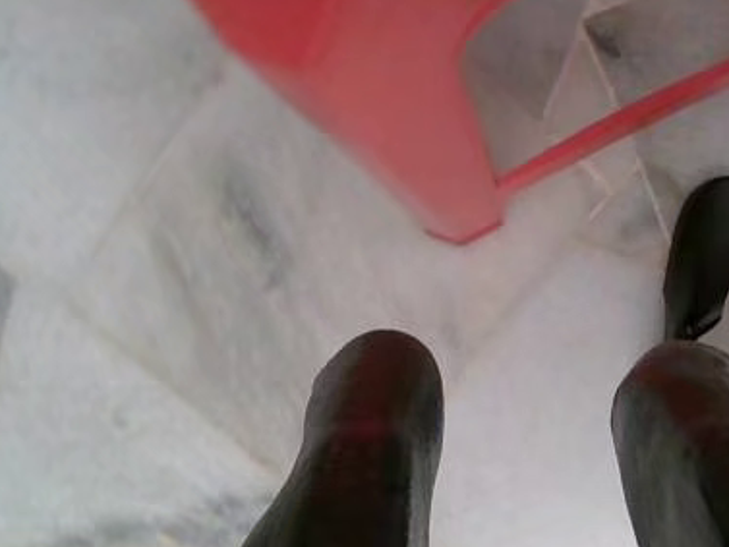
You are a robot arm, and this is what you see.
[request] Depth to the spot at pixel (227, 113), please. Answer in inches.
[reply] 26.3 in.
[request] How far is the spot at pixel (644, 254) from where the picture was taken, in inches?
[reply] 22.7 in.
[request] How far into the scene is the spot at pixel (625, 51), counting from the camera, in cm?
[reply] 57.5 cm.
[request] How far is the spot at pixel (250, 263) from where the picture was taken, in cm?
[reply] 67.2 cm.
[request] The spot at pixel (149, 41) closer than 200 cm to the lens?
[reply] Yes.
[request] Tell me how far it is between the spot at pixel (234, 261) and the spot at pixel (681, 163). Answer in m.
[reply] 0.367 m.
